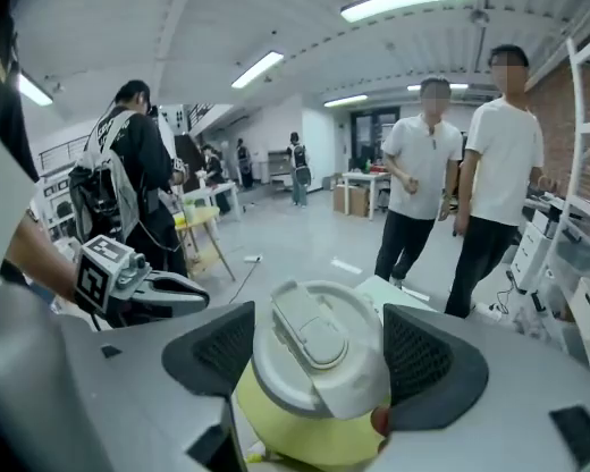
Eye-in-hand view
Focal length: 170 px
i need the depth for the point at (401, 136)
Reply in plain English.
The point at (401, 136) has a depth from the camera of 0.78 m.
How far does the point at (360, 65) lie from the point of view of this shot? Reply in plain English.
Looking through the camera, the point at (360, 65) is about 2.18 m away.
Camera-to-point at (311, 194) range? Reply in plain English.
The point at (311, 194) sits 4.58 m from the camera.
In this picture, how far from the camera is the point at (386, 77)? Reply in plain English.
The estimated depth of the point at (386, 77) from the camera is 2.54 m.
